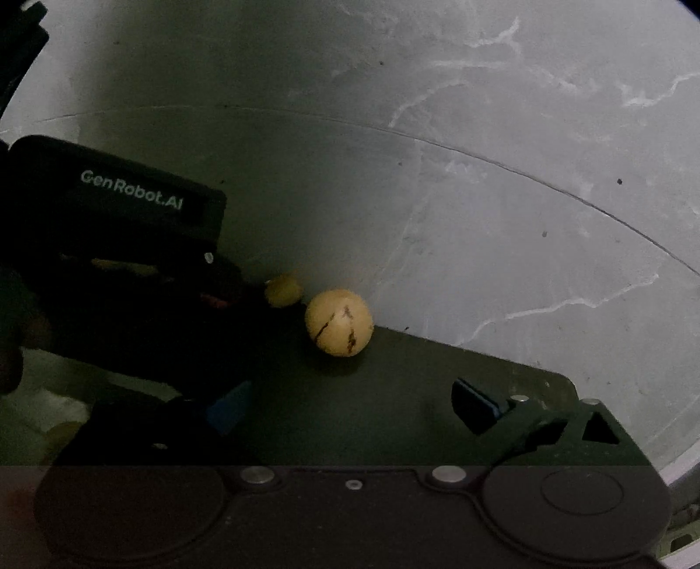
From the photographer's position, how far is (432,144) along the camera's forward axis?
6.56 inches

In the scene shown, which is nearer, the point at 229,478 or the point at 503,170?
the point at 229,478

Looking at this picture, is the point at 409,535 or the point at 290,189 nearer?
the point at 409,535

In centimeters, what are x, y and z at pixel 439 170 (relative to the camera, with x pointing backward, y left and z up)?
(-17.4, -5.4, 7.3)

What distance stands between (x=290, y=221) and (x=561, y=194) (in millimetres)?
177

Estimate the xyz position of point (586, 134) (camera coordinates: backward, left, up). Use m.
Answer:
(-0.135, -0.142, 0.095)

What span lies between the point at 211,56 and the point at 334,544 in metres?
0.240

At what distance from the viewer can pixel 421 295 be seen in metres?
0.223

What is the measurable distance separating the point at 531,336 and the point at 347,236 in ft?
0.518

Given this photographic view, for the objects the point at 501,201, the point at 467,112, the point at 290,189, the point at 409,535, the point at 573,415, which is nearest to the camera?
the point at 409,535

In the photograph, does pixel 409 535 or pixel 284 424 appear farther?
pixel 284 424

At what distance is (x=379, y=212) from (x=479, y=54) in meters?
0.116

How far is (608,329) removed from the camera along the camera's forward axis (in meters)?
0.198

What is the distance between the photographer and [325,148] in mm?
181

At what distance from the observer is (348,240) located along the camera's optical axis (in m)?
0.212

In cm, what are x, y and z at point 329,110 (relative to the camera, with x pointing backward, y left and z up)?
(-16.7, 0.9, 10.8)

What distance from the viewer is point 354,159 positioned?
181 millimetres

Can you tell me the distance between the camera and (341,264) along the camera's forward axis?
22.3 centimetres

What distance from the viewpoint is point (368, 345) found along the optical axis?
0.717 ft

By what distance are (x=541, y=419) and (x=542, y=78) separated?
6.84 inches

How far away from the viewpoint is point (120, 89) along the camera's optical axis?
17.2 cm

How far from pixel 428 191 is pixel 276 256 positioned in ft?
0.376

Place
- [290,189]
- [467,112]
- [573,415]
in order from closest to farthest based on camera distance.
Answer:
[573,415], [467,112], [290,189]
